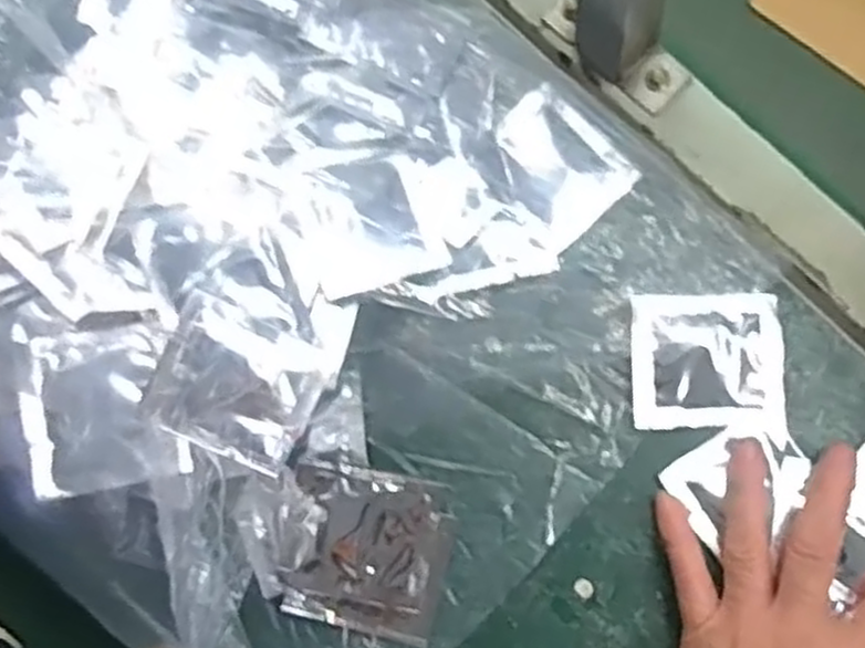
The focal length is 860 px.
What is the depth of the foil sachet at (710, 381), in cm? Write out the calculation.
Endpoints: (630, 370), (784, 370)
Actual span ≈ 7.5 cm
Span in pixels = 784 - 630 = 154 px
Depth = focal length * actual span / span in pixels = 860 * 7.5 / 154 = 41.9 cm
